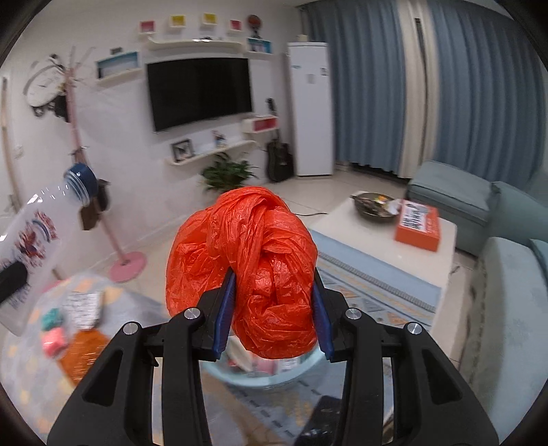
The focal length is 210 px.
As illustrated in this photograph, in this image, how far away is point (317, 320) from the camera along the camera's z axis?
0.279ft

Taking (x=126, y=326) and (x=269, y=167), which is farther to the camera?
(x=269, y=167)

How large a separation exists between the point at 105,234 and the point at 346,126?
2.88m

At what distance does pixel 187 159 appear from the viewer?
1.67m

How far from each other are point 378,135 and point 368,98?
0.47 metres

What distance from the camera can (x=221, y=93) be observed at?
65.91 inches

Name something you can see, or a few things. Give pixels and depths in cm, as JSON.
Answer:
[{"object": "orange bag", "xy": [247, 257], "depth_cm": 10.5}, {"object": "basin", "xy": [264, 377], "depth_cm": 23.7}]

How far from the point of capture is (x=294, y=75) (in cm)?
193.3

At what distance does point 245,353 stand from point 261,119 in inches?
85.95

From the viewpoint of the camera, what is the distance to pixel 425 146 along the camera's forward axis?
5.899ft

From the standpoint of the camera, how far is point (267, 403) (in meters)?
0.37

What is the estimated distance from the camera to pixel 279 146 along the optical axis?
2.43 metres

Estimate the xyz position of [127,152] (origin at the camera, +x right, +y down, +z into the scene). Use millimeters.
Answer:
(-1171, -561, 1322)

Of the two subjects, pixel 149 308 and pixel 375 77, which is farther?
pixel 375 77

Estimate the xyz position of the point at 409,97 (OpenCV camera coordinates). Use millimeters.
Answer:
(1472, -1360, 1645)

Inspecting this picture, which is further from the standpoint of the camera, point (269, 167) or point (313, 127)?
point (269, 167)

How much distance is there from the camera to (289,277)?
10.0 cm

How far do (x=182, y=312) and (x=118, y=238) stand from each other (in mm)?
1915
